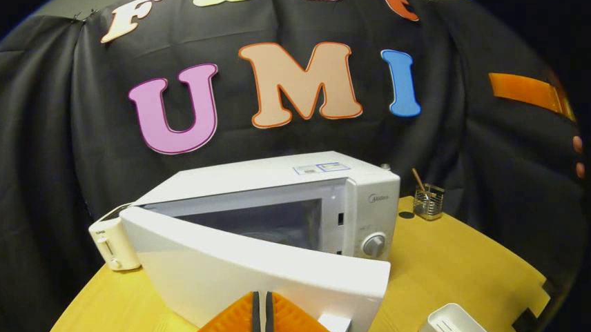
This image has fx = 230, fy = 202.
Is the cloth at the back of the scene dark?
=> Yes, it's black.
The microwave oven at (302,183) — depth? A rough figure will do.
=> 11 inches.
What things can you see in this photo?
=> A white microwave, a yellow table, a small white appliance, a wire holder, a white container, colourful letters and orange gripper fingers.
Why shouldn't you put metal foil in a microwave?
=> It can spark and start a fire.
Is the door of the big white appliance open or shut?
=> Partly open.
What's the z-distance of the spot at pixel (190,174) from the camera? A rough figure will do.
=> 16 inches.
